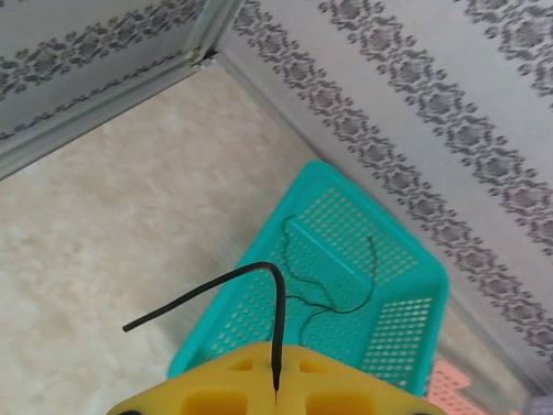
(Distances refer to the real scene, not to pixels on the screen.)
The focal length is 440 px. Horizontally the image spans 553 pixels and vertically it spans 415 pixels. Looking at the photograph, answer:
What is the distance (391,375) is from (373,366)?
3.3cm

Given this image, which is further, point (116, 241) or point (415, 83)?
point (415, 83)

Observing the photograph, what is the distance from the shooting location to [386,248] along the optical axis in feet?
2.003

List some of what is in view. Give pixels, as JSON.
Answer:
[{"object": "black cable", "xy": [280, 312]}]

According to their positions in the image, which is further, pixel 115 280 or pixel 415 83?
pixel 415 83

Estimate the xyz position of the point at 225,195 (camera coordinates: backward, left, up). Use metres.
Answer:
(-0.606, 0.071, 0.017)

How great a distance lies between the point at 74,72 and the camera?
538 millimetres

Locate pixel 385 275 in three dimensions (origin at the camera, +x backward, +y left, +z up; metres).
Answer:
(-0.639, -0.160, -0.101)

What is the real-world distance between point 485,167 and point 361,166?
192 millimetres

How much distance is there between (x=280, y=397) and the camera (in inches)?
2.73

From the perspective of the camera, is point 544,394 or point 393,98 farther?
point 544,394

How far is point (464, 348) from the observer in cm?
71.0

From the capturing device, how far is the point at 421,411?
6.6 centimetres

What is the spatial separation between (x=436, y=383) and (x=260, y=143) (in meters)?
0.427

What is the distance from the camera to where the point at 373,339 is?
60.3 cm

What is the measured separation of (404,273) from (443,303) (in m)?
0.069

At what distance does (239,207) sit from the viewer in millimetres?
610

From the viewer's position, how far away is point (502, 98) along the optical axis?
21.55 inches
